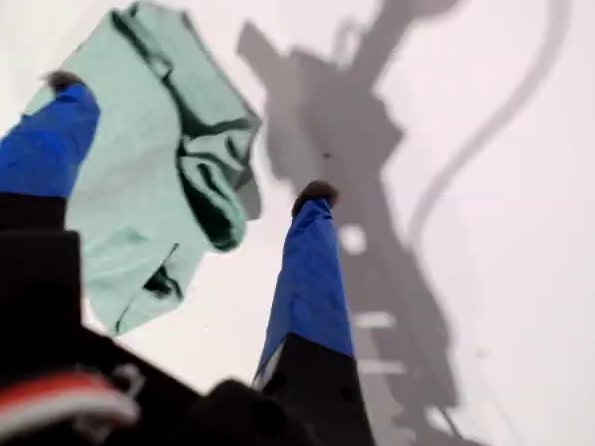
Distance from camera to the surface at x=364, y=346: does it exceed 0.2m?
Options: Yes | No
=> Yes
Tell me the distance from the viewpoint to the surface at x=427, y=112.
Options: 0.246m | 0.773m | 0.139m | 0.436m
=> 0.246m
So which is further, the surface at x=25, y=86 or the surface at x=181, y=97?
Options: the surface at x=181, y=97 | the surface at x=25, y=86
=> the surface at x=25, y=86
